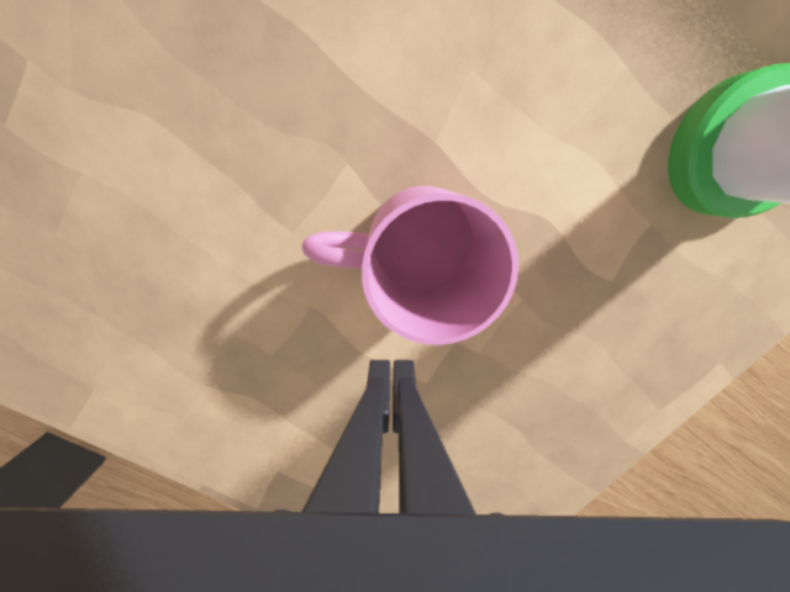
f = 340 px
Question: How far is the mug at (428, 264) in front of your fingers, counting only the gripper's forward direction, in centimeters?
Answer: 13.3 centimeters

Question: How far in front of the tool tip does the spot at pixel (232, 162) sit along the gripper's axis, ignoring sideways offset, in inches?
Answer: 5.3 inches

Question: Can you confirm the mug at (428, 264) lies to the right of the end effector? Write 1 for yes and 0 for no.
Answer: 1

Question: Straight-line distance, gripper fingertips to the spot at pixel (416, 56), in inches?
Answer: 7.6 inches

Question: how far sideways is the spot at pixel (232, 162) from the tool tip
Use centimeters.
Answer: left: 10.7 centimeters

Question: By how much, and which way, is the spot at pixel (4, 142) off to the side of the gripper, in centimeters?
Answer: left: 25.0 centimeters

